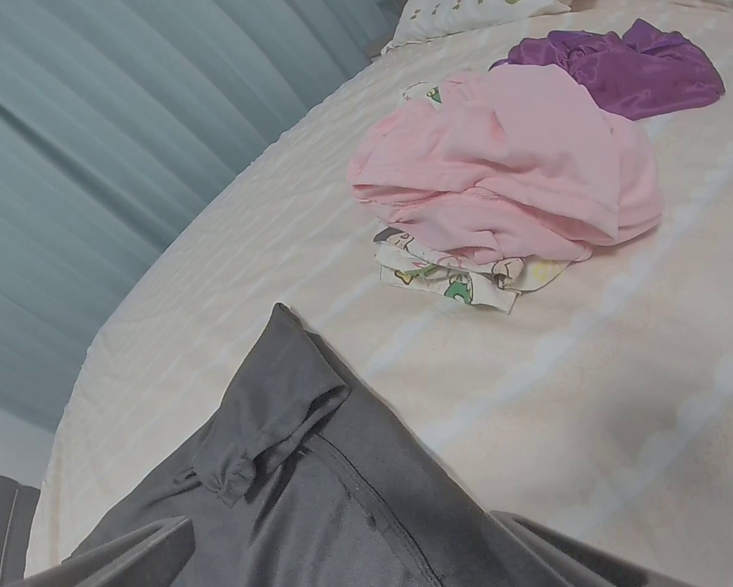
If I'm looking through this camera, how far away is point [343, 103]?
~0.811 m
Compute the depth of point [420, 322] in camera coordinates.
~0.225 m
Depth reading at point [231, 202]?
~0.815 m
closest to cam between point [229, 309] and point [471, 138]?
point [471, 138]
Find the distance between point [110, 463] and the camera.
~0.354 m
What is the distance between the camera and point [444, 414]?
~0.172 m
